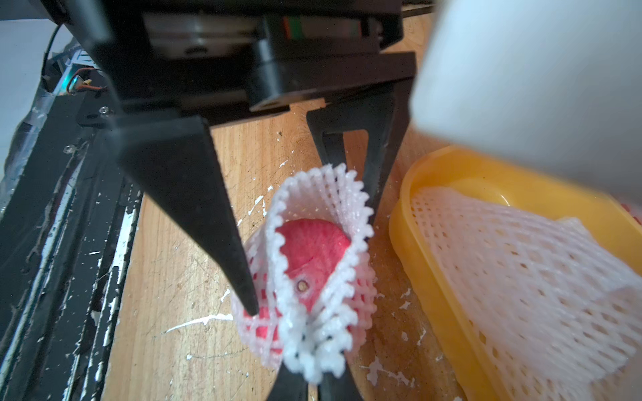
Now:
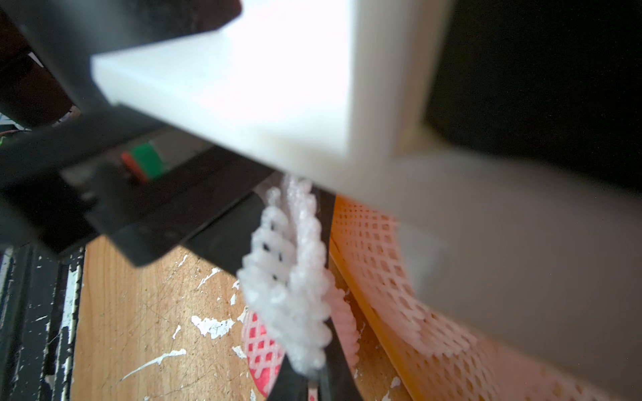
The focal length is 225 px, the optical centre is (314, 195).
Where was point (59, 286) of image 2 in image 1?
[114, 225]
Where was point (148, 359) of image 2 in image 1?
[194, 316]
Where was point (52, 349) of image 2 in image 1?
[101, 285]
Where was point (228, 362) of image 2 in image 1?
hidden
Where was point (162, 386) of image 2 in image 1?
[206, 348]
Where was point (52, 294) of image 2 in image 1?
[107, 232]
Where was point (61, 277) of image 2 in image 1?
[116, 217]
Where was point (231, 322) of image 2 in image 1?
hidden
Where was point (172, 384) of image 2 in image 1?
[216, 348]
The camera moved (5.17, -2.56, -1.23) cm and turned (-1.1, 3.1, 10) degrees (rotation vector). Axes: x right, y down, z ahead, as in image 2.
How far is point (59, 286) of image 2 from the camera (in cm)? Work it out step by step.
In image 1: (114, 225)
Lens distortion: small
Without the rotation = (114, 225) rotated by (1.1, -3.1, -10) degrees = (100, 259)
Disparity in x = 100 − 59 = 41 px
Pixels from centre = 100 − 314 = -214 px
Depth = (focal length × move right − pixels from centre × move ahead) / disparity = (225 × 5.17 − (-214) × (-1.23)) / 41 = (1163.25 − 263.22) / 41 = 900.03 / 41 = 22.0 cm
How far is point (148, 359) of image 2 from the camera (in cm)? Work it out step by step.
In image 1: (194, 316)
Lens distortion: small, but non-square pixels can throw off triangulation
Estimated depth ≈ 19.1 cm
